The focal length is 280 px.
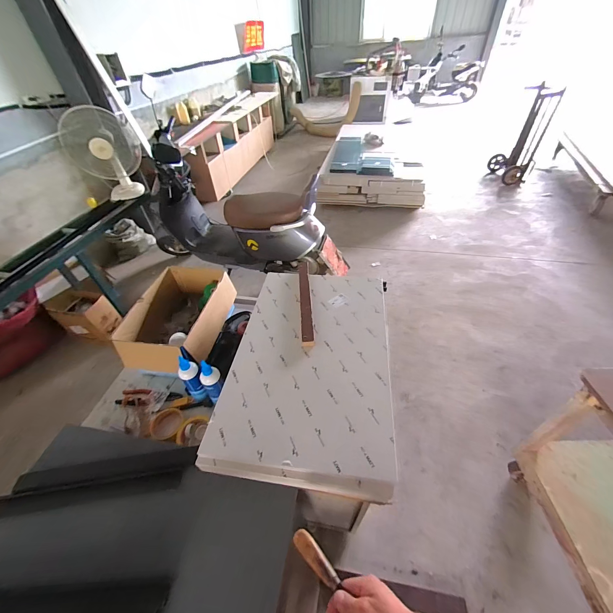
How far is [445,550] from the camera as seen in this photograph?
1.03 metres

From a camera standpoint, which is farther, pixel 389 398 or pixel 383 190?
pixel 383 190

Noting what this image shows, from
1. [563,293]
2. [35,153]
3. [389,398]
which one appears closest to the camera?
[389,398]

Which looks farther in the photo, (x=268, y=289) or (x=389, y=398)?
(x=268, y=289)

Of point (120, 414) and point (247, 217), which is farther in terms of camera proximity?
point (247, 217)

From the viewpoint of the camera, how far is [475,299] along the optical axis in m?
1.81

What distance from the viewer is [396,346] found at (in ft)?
5.21

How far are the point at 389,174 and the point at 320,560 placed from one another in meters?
2.61

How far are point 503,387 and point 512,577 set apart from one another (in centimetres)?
71.6

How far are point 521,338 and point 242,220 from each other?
1716 mm

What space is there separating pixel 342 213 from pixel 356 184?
0.27m

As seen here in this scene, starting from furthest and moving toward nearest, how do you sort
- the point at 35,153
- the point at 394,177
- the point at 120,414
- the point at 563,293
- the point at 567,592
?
1. the point at 394,177
2. the point at 563,293
3. the point at 35,153
4. the point at 567,592
5. the point at 120,414

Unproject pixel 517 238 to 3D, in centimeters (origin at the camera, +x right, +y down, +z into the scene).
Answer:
(158.8, -50.9, 209.7)

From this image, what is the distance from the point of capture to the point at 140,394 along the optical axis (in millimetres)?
763

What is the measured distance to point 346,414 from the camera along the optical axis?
568 mm

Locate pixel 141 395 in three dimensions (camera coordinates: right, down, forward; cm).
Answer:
(-45.0, 24.3, 76.0)

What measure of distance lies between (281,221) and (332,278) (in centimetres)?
84.4

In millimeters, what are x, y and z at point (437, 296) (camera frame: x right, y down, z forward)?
(819, -62, 1743)

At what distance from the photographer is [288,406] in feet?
1.93

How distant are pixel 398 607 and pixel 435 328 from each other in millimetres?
1482

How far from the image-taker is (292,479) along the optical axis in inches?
20.19

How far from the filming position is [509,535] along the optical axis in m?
1.04

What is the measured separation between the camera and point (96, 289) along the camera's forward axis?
1.37 meters
